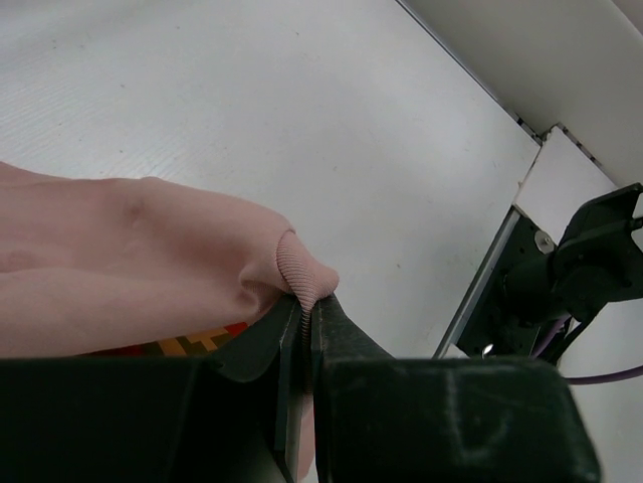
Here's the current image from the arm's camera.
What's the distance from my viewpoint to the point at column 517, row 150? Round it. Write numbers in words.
Fifty-one centimetres.
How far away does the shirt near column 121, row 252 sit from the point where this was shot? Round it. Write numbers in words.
Twenty-five centimetres.
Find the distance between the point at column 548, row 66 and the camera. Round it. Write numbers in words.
Fifty-two centimetres.
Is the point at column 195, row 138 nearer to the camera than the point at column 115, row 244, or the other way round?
The point at column 115, row 244.
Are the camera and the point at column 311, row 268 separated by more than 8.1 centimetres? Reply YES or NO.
YES.
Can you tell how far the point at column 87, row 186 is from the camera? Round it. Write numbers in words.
Twenty-eight centimetres.
